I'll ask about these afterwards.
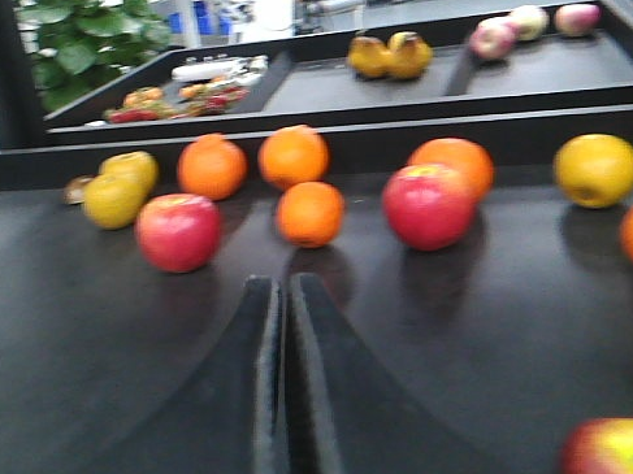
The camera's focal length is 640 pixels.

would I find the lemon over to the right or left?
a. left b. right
b

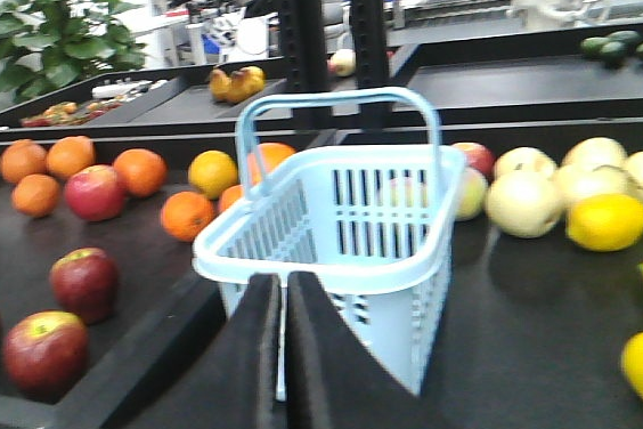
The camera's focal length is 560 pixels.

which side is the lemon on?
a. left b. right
b

